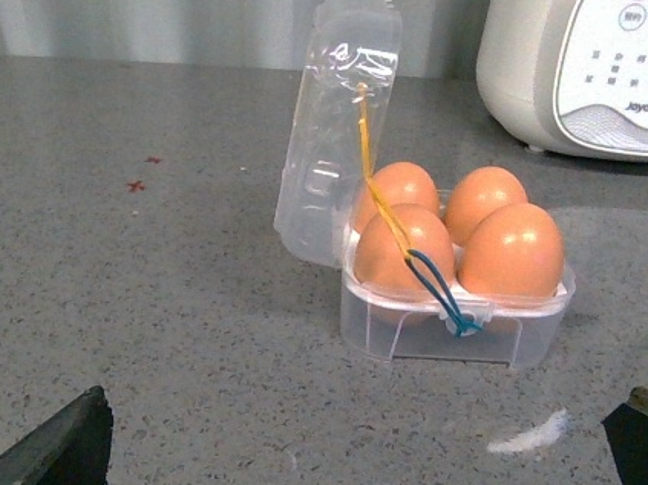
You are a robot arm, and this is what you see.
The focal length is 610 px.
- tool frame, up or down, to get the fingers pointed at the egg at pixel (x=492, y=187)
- Down
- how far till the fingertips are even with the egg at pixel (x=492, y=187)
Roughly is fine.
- 0.19 meters
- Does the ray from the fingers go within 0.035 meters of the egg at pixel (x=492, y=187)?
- No
